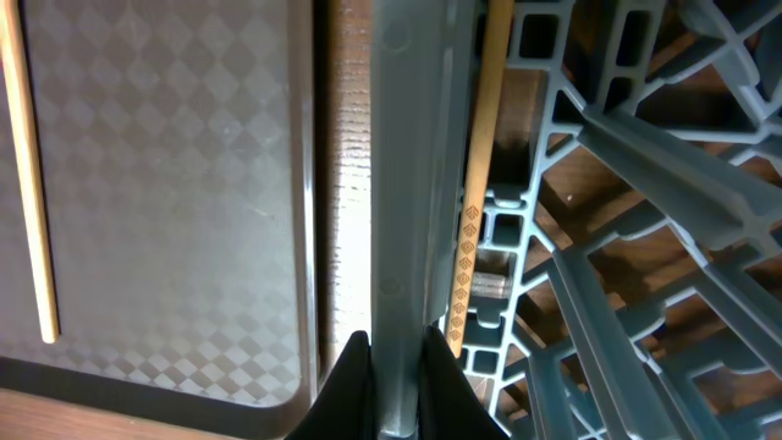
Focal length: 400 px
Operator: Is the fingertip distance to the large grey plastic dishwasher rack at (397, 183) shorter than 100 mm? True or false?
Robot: True.
